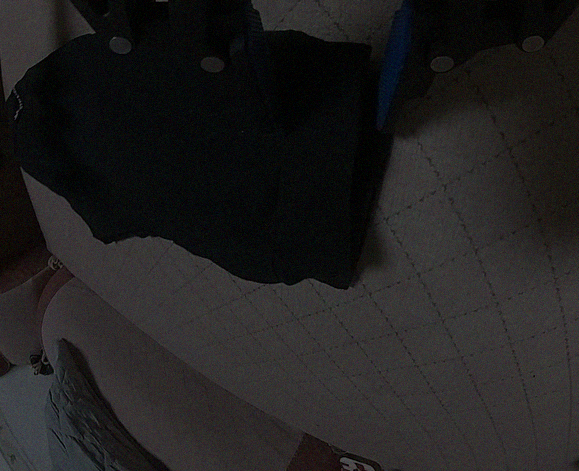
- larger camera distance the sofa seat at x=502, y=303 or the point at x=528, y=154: The sofa seat at x=502, y=303
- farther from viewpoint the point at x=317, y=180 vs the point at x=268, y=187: The point at x=268, y=187
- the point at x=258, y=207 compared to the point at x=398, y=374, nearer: The point at x=258, y=207
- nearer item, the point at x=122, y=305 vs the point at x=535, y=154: The point at x=535, y=154
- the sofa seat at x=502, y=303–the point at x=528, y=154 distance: 81 mm
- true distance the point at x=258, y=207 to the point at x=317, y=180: 48 mm
